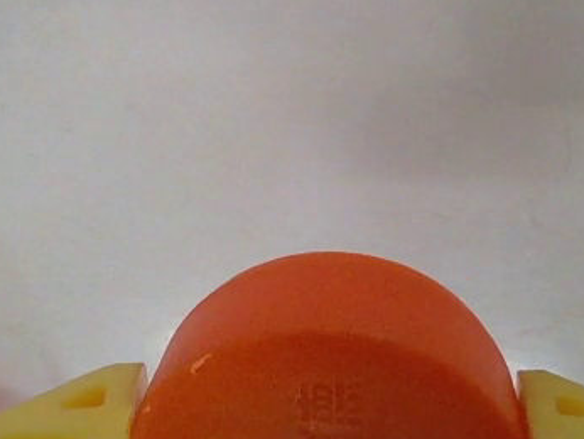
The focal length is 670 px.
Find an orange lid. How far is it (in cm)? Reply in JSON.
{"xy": [328, 429], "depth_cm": 6.9}
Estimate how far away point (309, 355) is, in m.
0.067
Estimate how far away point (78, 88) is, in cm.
16.6
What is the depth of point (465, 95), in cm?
14.1
